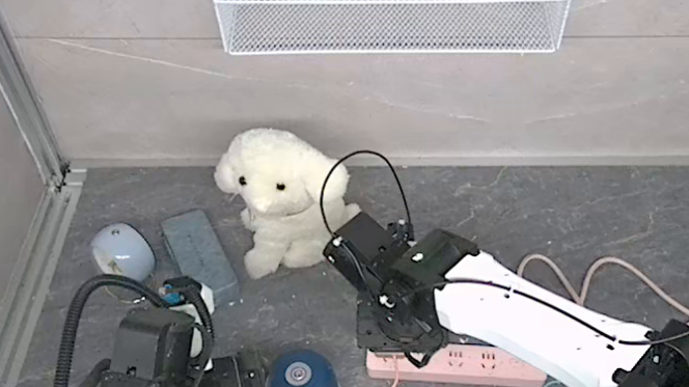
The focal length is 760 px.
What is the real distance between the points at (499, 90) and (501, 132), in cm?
7.6
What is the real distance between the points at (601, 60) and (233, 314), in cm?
65.0
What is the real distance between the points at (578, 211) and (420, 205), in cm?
24.5
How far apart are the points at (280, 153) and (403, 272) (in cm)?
34.7
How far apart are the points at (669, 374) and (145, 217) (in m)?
0.834
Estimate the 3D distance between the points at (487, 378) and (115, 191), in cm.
65.8
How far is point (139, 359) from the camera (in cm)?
60.7
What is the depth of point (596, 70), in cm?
113.7
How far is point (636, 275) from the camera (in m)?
1.087
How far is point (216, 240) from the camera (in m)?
1.101
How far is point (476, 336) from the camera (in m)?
0.651
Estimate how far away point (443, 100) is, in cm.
117.7
